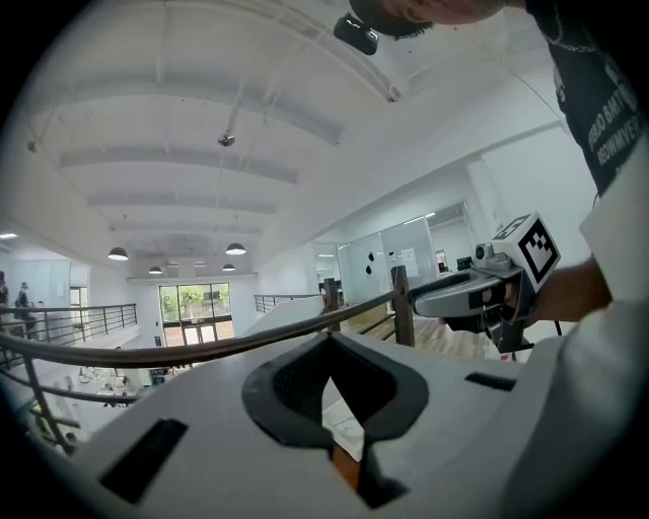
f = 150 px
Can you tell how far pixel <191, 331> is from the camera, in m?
5.237 m
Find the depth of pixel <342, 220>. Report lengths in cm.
258.2 cm
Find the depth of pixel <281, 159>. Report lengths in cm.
297.8 cm
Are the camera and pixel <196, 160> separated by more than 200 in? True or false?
false
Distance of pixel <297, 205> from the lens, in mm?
3628 mm
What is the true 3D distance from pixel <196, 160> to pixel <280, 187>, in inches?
84.0 in
